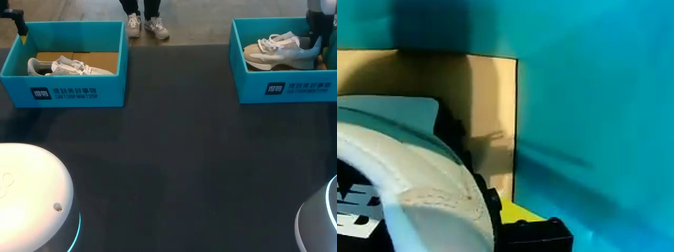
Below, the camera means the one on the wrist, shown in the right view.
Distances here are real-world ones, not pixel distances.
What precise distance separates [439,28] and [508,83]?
0.067 metres

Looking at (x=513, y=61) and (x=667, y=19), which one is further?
(x=513, y=61)

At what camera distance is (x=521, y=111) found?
0.156 metres

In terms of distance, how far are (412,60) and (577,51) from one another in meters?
0.095

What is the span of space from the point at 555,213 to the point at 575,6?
0.102 metres

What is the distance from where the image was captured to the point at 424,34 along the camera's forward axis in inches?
4.21

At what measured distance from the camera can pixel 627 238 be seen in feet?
0.250

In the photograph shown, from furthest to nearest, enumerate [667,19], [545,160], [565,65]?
[545,160] > [565,65] > [667,19]

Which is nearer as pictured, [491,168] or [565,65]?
[565,65]

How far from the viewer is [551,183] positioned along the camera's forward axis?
0.418 feet

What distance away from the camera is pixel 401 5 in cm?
7.5

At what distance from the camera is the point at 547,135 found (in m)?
0.129

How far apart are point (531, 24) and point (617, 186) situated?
0.078 metres

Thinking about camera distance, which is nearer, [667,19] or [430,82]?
[667,19]

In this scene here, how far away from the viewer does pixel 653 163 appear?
0.068 meters

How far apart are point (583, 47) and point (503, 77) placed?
6.9cm

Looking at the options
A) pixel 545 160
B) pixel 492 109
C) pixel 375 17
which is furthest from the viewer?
pixel 492 109

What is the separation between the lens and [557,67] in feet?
0.381

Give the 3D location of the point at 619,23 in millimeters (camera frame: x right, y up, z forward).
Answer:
(43, 36, 75)

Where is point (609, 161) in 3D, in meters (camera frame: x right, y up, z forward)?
(0.042, -0.014, 0.089)

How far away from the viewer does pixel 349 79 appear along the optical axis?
0.388 feet

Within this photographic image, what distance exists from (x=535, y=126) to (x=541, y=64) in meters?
0.037

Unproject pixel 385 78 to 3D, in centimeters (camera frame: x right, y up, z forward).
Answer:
(-7.1, 2.8, 12.7)
